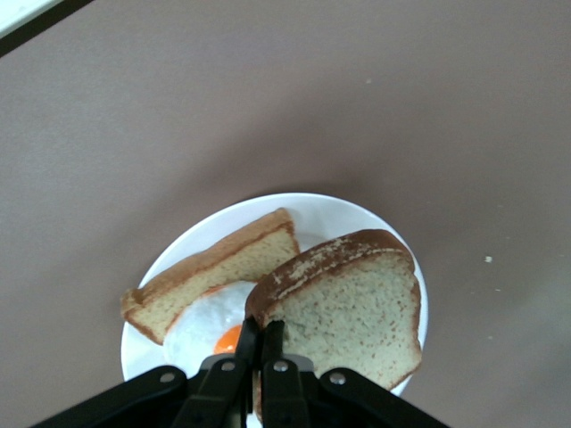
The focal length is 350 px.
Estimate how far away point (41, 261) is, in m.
0.231
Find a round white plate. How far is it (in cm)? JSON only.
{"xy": [324, 218], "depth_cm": 23.8}
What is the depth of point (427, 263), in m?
0.302
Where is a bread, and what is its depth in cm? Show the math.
Location: (259, 247)
Endpoints: (132, 324), (294, 233)
Apparent size = sqrt((294 - 132)^2 + (324 - 233)^2) = 186 px
Actual size: about 11.1 cm
Distance from the camera = focal length * actual size / apparent size = 350 * 11.1 / 186 = 20.9 cm
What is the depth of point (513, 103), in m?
0.285
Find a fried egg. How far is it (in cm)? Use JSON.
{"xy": [207, 329], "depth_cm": 19.3}
